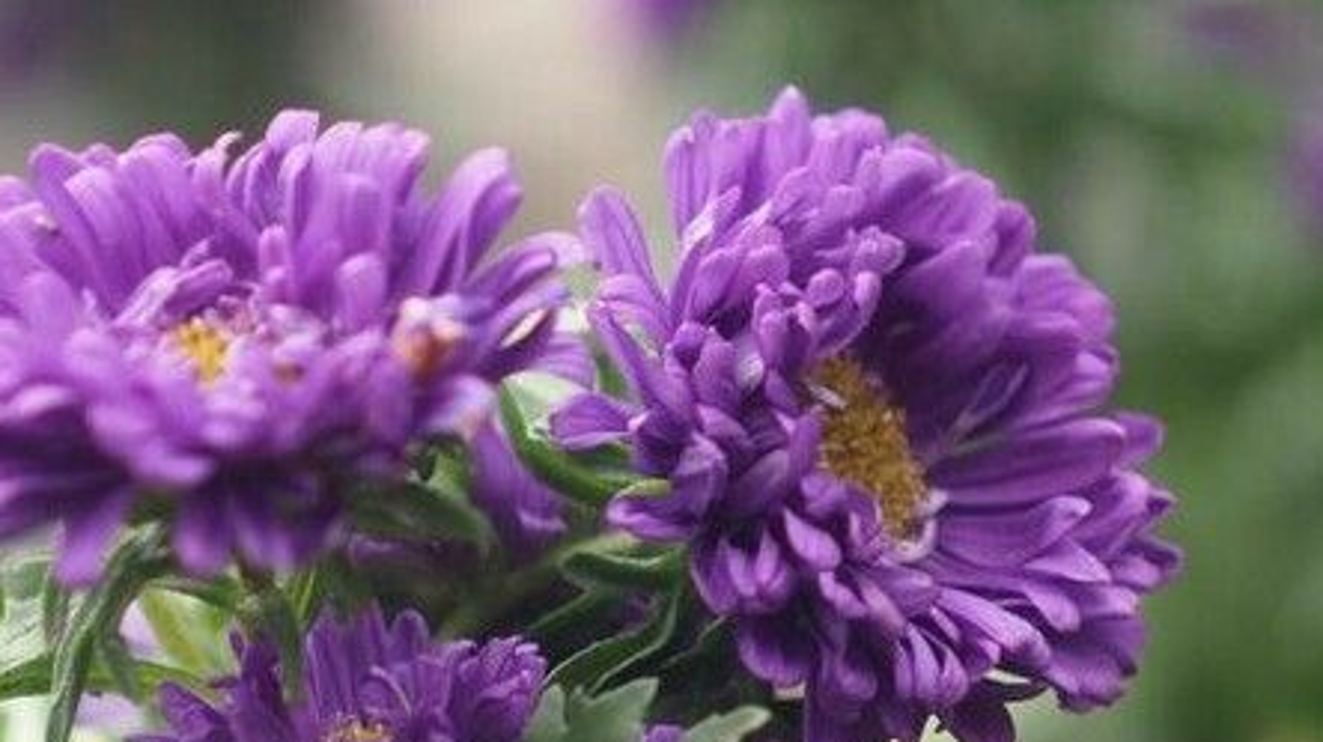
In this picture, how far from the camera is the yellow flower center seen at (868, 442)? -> roughly 0.511 m
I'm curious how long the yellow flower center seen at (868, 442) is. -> roughly 0.018 m
